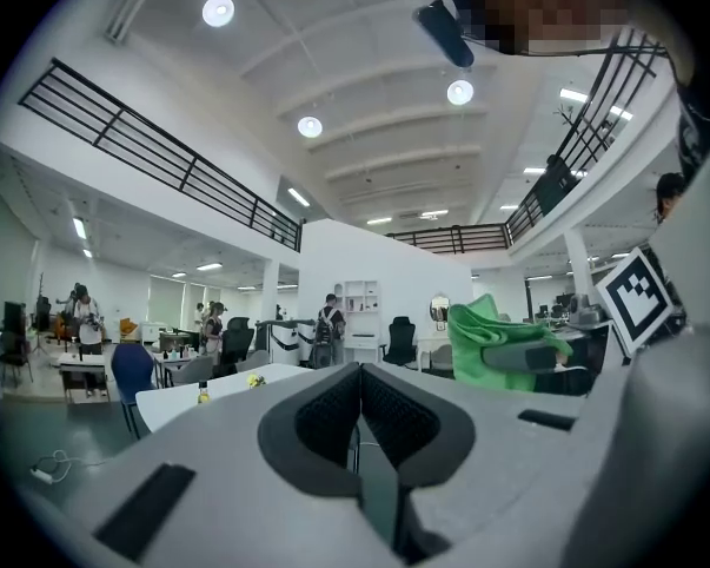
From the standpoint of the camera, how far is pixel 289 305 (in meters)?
6.65

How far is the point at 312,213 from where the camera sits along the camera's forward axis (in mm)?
6461

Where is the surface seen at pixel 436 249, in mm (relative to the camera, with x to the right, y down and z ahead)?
(2299, -975, 4686)

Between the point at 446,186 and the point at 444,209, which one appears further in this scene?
the point at 444,209

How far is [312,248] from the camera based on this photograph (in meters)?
4.10

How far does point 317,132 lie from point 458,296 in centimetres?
425.3

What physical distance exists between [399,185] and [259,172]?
184.68 inches

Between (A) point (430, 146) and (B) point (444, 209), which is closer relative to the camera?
(A) point (430, 146)

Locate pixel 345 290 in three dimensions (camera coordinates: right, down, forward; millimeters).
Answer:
(-188, 130, 3529)

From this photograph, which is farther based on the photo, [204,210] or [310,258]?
[310,258]

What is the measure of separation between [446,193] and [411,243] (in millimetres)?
3153

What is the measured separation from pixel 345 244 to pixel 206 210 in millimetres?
2665

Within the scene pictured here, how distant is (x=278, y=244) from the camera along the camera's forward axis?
3581 mm

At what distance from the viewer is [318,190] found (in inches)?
204.79

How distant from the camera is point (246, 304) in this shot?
7.17m

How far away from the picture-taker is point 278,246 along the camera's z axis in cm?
357.9

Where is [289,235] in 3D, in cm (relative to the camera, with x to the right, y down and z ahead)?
(-164.9, -121.7, 417.4)

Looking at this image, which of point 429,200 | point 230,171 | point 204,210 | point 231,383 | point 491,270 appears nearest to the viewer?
point 231,383

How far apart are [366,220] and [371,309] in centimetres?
545.3

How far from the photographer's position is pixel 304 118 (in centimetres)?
259.7

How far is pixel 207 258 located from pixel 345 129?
4.95 m

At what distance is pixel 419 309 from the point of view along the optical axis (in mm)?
3151

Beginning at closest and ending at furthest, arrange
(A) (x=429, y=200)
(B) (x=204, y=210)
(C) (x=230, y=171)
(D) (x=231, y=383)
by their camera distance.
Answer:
(D) (x=231, y=383) < (B) (x=204, y=210) < (C) (x=230, y=171) < (A) (x=429, y=200)
